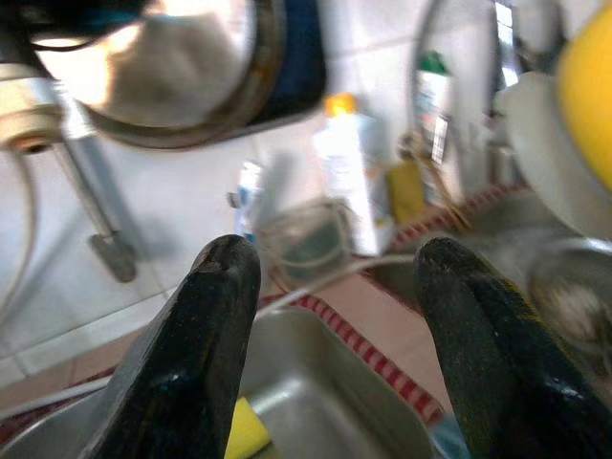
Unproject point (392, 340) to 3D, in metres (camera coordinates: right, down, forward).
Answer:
(0.090, 0.115, 0.394)

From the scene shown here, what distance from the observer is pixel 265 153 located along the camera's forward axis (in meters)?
0.546

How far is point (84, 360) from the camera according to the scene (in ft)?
1.613

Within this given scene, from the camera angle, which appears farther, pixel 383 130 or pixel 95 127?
pixel 383 130

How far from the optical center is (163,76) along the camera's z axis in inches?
15.93

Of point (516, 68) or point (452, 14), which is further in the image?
point (452, 14)

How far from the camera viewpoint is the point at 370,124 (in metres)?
0.512

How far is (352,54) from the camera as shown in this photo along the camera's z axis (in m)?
0.570

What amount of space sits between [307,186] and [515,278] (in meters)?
0.346

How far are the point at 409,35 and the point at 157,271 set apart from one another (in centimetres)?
52.1

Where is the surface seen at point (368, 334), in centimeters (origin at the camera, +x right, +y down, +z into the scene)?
(6.8, 11.3, 41.3)

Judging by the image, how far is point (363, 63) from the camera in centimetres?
58.1

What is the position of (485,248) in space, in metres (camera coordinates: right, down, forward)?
(0.305, 0.031, 0.645)

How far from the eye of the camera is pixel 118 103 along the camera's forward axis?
404mm

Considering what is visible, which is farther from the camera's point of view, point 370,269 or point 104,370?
point 370,269

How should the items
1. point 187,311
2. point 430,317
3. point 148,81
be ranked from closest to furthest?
point 187,311 < point 430,317 < point 148,81

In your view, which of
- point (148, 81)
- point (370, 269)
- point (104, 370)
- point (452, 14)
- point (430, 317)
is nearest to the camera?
point (430, 317)

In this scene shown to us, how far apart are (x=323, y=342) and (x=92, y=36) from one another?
0.416 meters

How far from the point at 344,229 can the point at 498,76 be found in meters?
0.258

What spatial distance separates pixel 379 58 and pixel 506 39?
0.684 feet

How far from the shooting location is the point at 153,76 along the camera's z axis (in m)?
0.403

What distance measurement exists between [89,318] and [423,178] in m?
0.546

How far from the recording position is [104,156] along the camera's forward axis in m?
0.456
